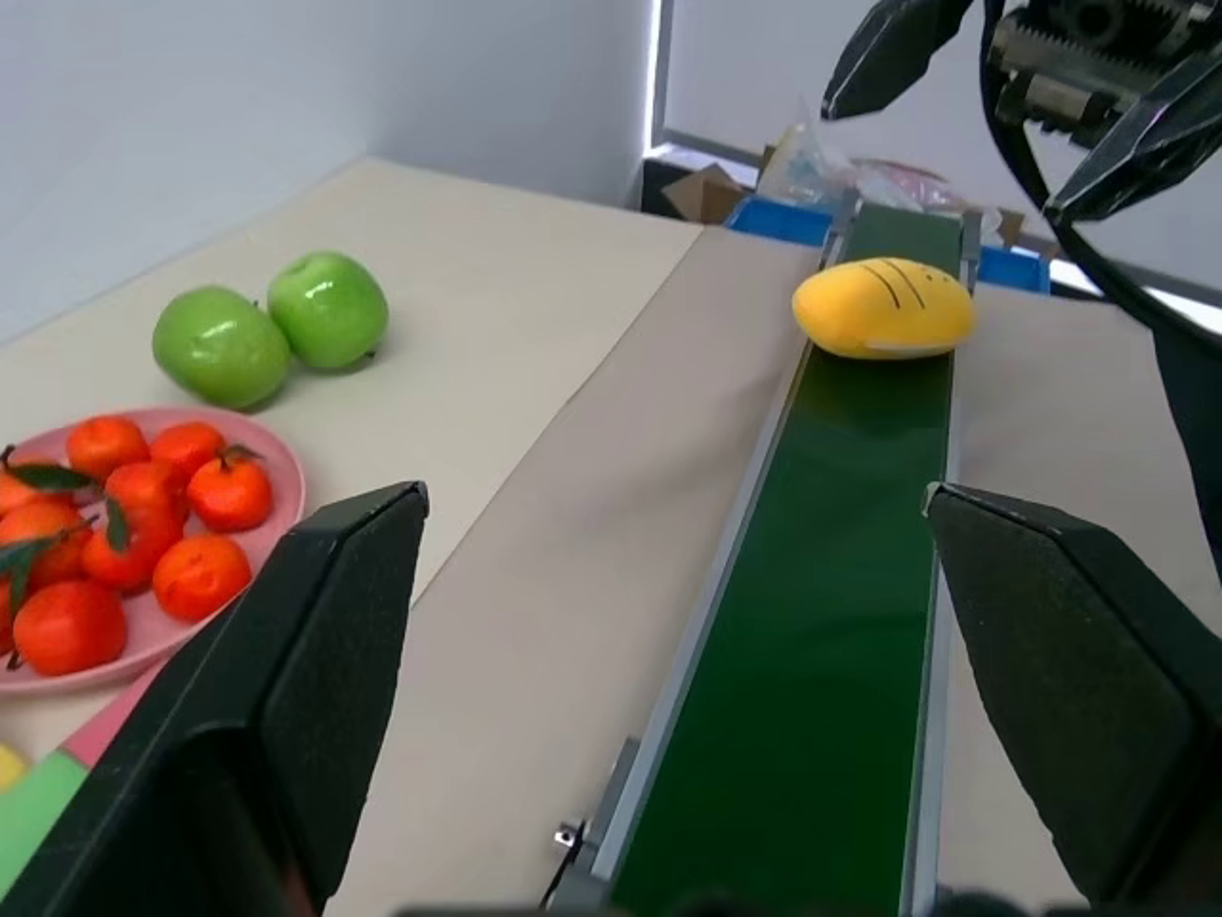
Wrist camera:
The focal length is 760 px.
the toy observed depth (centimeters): 39.7
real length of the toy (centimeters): 10.2
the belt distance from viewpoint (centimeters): 26.9
